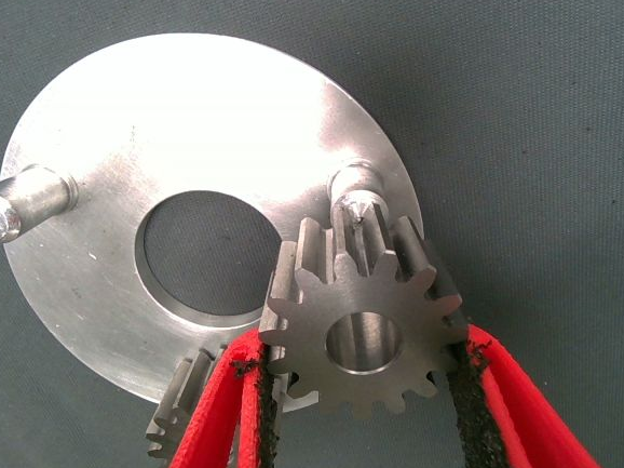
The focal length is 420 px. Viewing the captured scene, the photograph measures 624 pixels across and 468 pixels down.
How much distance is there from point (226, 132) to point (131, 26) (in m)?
0.039

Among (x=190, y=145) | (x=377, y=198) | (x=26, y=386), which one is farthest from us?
(x=26, y=386)

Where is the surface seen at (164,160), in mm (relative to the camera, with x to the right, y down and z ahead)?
(-43, -21, 122)

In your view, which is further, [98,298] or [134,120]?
[98,298]

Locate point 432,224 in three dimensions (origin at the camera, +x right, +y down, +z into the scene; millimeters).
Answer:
(39, -3, 134)

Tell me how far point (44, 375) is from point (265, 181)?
0.126 meters

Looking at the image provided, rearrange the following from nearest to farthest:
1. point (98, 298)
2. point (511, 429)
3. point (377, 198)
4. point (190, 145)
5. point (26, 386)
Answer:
point (511, 429), point (377, 198), point (190, 145), point (98, 298), point (26, 386)

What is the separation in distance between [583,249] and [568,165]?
3.0 cm

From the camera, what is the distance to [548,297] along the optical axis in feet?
0.471

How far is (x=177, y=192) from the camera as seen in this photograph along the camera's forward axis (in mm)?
126

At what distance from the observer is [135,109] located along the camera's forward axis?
0.117 m

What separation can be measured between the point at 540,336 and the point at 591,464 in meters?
0.100

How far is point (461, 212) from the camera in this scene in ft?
0.434

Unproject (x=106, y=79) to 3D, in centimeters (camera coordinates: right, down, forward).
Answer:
(-5.6, -4.2, 11.4)

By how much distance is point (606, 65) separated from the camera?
4.47 inches

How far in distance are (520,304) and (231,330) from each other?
102 mm

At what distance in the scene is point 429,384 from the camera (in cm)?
8.5

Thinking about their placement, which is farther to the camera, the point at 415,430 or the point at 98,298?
the point at 415,430

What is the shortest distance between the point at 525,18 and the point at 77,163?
0.436 feet

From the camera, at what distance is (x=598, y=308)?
14.4cm

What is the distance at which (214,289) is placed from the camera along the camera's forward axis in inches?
5.76

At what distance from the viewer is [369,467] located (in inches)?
7.16

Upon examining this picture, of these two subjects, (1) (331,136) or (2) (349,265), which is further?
(1) (331,136)
